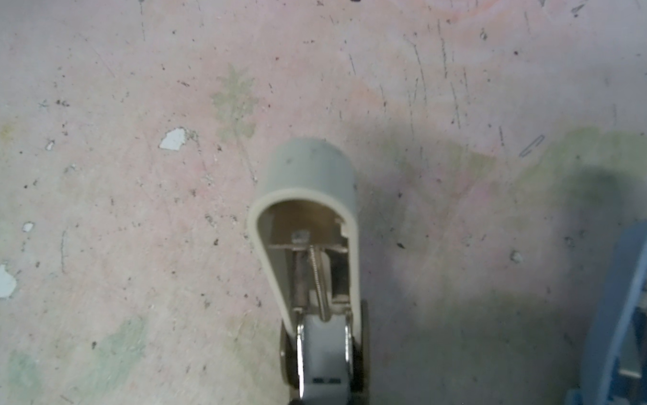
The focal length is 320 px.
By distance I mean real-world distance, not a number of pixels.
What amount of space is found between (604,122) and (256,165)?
5.45 inches

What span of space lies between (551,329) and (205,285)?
0.13m

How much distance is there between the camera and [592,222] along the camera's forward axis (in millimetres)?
120

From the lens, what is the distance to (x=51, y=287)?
134 millimetres

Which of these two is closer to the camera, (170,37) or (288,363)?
(288,363)

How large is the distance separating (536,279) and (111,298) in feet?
0.54

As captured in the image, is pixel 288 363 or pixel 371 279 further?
pixel 371 279

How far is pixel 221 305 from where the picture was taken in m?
0.12

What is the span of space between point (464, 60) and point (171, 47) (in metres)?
0.13

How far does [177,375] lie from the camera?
120 mm

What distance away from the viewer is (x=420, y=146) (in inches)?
5.26

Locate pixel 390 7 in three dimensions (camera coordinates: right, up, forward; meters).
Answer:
(0.030, 0.080, 0.151)

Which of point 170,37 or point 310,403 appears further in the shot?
point 170,37

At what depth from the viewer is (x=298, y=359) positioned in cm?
9.2

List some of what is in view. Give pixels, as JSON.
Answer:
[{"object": "cream stapler", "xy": [310, 189]}]

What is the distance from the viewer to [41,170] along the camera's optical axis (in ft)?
0.49

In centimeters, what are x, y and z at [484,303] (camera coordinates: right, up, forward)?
(5.9, -3.5, 11.6)

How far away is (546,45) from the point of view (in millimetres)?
139
